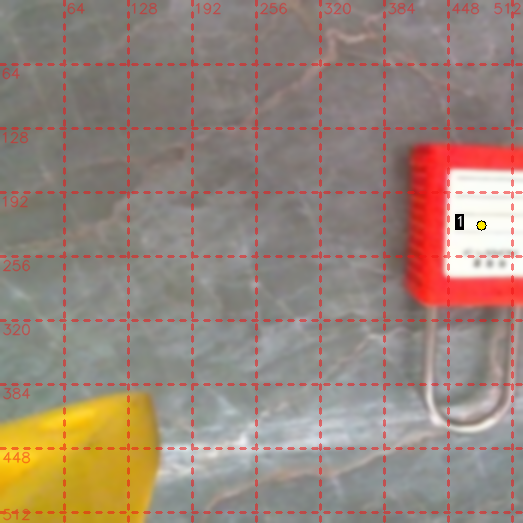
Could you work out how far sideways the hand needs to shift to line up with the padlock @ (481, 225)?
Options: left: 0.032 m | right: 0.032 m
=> right: 0.032 m
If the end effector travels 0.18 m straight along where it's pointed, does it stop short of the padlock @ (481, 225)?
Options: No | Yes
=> No
